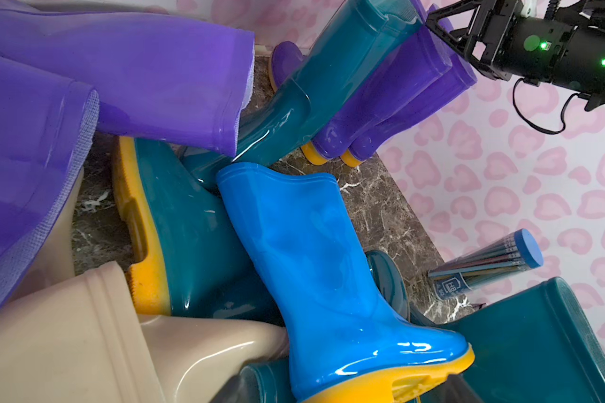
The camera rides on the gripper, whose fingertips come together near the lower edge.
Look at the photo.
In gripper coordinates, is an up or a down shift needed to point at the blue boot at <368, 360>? down
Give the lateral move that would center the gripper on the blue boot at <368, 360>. 2.1 centimeters right
